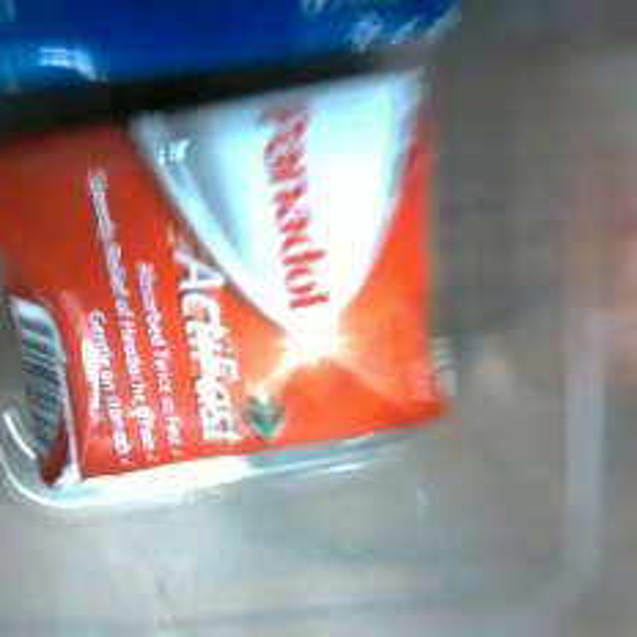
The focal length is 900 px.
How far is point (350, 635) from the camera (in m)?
0.245
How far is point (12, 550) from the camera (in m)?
0.221
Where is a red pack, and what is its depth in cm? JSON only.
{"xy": [210, 232], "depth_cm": 16.1}
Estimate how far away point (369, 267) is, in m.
0.170
